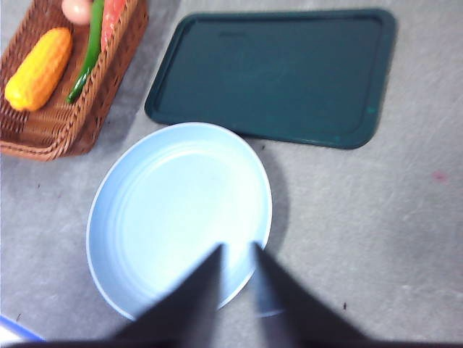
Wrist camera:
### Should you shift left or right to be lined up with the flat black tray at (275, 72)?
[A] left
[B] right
B

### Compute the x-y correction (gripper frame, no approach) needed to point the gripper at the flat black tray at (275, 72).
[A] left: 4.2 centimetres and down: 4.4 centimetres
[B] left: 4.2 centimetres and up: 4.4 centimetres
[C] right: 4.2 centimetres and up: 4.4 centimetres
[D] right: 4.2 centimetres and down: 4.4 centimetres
C

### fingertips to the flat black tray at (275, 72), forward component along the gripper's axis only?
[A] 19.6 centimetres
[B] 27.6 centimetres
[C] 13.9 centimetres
B

